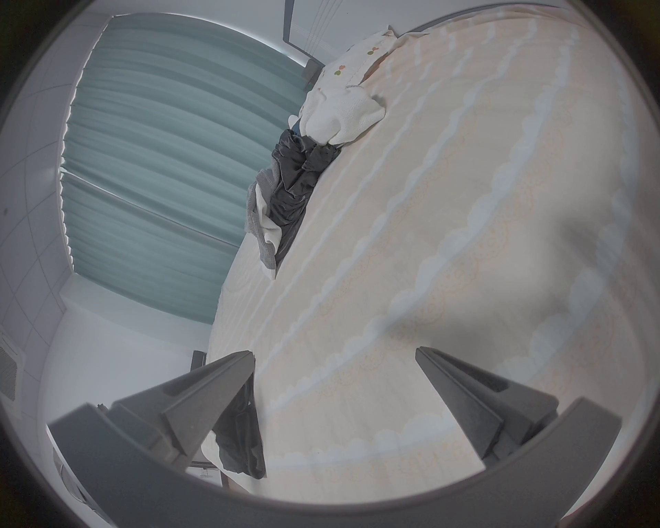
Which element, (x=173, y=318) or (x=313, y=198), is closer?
(x=313, y=198)

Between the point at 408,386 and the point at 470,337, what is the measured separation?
0.159 ft

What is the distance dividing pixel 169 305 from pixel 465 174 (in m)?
3.091

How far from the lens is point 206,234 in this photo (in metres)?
1.571

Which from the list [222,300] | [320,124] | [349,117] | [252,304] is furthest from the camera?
[222,300]

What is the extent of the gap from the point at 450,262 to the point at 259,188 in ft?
1.187

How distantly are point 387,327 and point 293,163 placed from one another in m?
0.340

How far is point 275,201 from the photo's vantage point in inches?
13.97

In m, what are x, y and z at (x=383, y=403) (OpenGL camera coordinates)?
(0.037, -0.095, -0.101)

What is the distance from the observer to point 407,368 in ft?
0.329

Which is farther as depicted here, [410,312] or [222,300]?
[222,300]

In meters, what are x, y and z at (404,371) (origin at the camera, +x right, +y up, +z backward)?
(0.049, -0.069, -0.101)

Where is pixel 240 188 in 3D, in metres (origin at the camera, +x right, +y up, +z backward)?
(-0.784, 0.672, -1.403)

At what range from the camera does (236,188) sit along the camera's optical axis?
1.391 m

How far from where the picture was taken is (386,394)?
0.338 feet

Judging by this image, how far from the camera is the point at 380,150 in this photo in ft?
0.693

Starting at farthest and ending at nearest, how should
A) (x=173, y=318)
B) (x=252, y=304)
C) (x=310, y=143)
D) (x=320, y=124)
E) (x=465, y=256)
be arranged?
(x=173, y=318) > (x=252, y=304) > (x=310, y=143) > (x=320, y=124) > (x=465, y=256)

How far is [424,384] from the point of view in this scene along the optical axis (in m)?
0.087

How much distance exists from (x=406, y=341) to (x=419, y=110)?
0.265m

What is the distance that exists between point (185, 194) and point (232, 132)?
693 mm

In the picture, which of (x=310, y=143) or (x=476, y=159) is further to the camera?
(x=310, y=143)

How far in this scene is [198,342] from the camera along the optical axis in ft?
6.926

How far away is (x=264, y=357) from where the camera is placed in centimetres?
27.9
